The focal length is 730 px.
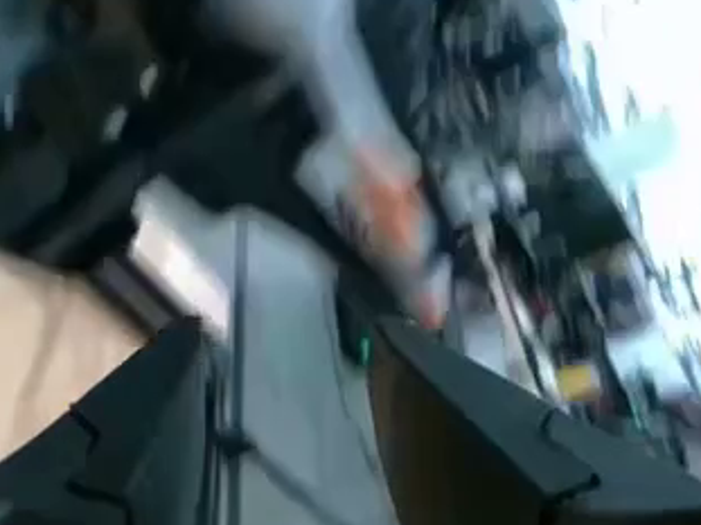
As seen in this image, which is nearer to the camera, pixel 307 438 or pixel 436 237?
pixel 436 237

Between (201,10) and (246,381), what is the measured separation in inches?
104.71

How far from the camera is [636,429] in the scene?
12.448 feet

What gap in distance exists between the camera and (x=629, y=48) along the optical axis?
4420 mm

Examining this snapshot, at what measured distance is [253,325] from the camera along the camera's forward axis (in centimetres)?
304.7

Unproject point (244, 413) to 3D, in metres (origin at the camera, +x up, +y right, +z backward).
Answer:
(-0.549, -0.395, -2.672)

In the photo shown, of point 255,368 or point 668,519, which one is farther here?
point 255,368

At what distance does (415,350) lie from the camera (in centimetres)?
9.4

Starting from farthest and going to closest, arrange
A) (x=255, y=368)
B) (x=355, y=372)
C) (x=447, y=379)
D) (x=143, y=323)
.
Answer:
(x=355, y=372) > (x=255, y=368) > (x=143, y=323) > (x=447, y=379)

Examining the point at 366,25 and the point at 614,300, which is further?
the point at 614,300

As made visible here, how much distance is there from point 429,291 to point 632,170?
169.39 inches

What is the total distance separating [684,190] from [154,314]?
383.5cm

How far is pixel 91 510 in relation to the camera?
5.4cm

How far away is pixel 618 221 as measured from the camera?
4.16 metres

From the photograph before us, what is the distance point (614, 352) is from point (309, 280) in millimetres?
1555

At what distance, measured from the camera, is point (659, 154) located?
4.17 m

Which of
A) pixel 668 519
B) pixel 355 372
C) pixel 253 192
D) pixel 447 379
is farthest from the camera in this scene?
pixel 355 372

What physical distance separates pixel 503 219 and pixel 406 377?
14.330 feet

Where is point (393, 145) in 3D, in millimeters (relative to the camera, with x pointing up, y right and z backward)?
(32, 11, -202)

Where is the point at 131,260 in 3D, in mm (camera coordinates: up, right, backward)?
(2, -238, -768)

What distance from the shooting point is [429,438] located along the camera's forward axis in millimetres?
87

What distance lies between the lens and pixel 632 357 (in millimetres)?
3907
